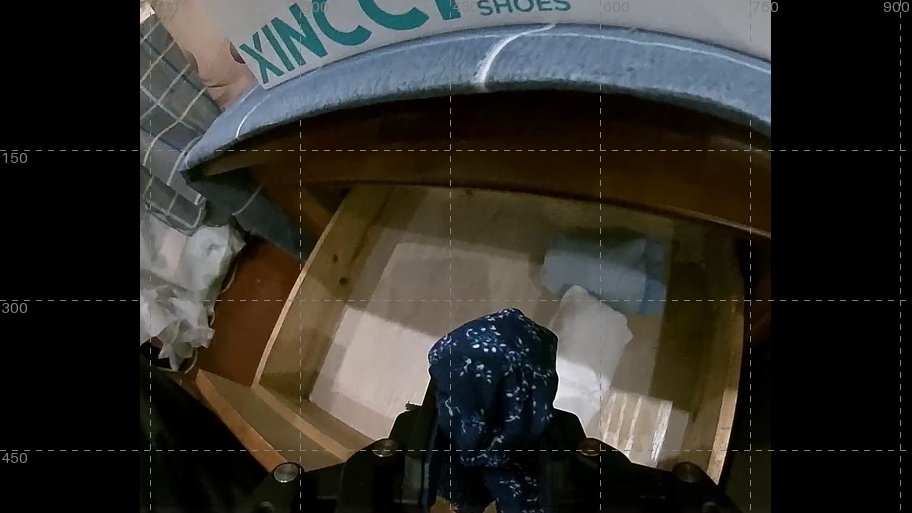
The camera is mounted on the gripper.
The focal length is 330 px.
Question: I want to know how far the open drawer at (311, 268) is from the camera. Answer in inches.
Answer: 12.1

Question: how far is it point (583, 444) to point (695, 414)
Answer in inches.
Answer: 6.9

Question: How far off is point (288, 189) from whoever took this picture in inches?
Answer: 11.5

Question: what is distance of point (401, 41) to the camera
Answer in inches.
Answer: 4.6

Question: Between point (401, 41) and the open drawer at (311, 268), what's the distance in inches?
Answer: 9.6

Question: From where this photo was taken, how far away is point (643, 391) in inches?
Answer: 8.0

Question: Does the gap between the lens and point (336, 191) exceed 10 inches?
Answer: Yes

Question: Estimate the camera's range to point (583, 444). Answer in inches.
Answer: 2.8

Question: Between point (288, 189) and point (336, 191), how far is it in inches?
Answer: 2.3

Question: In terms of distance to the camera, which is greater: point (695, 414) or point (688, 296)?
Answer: point (688, 296)

